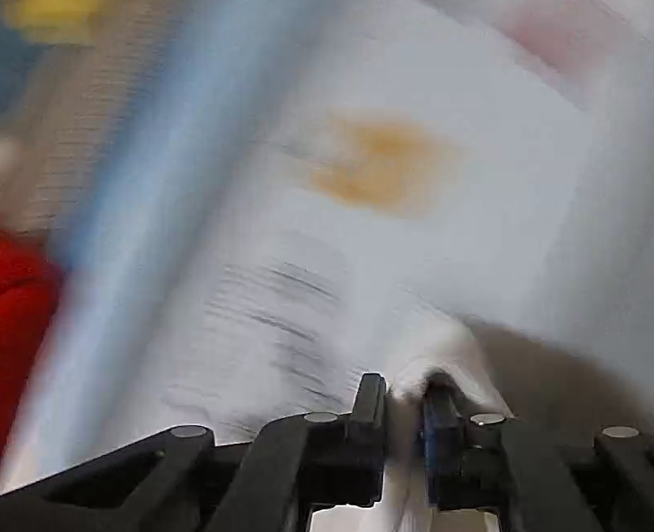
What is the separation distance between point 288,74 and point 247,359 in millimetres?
297

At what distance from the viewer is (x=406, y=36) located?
0.443 metres

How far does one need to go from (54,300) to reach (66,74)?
62.4 cm

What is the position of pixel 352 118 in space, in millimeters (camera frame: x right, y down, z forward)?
(18, -111, 446)

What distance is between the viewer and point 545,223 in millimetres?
275

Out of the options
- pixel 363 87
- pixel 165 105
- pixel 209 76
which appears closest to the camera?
pixel 363 87

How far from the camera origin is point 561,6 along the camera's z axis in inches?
12.89

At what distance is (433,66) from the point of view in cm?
39.9

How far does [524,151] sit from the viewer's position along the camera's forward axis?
0.995 ft

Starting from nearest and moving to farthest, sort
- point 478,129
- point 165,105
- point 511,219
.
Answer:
point 511,219 < point 478,129 < point 165,105

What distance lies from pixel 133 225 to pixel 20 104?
1.307 meters

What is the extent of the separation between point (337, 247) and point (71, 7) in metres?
1.021

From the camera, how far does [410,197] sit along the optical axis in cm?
35.8

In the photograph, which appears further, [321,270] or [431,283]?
[321,270]

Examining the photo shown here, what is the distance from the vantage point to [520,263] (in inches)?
10.91

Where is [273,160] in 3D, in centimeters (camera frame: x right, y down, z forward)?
(-4.6, -8.9, 51.3)

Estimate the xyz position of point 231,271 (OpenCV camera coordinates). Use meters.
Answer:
(-0.077, 0.005, 0.486)

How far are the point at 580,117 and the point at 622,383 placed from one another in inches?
5.59

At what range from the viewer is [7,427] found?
2.309 ft

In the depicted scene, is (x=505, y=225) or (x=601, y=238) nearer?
(x=601, y=238)

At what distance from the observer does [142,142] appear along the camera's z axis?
853mm

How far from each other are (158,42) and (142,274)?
72.1 centimetres

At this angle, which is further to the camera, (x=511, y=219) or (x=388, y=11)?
(x=388, y=11)
